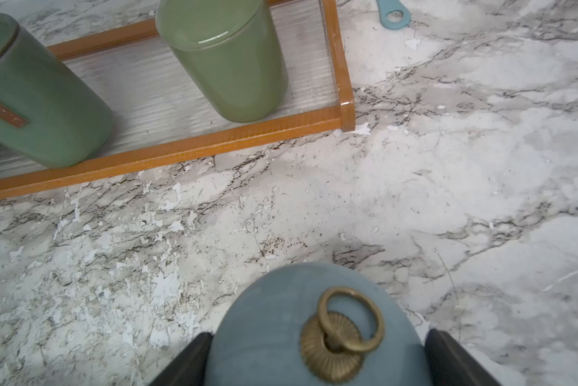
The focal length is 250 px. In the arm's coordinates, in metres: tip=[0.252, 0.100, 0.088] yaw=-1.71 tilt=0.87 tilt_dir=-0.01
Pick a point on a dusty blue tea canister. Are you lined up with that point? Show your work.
Dusty blue tea canister: at (278, 370)
Spot straight below the gripper: (317, 348)
Error right in the picture ≈ -0.008 m
Error up in the picture ≈ -0.003 m
Picture right, in the arm's axes = (cos(yaw), sin(yaw)) = (cos(-1.71), sin(-1.71)) = (-0.139, -0.990)
Picture up, in the arm's axes = (-sin(yaw), cos(yaw)) = (0.990, -0.139)
Move = error right · picture right + error up · picture up = -0.008 · (-0.139, -0.990) + (-0.003) · (0.990, -0.139) = (-0.002, 0.008) m
Target = tip + move = (0.252, 0.100) + (-0.002, 0.008) = (0.250, 0.108) m
Length of the move = √((-0.002)² + 0.008²) = 0.008 m
Lined up (within 0.02 m)? 0.008 < 0.02, so yes
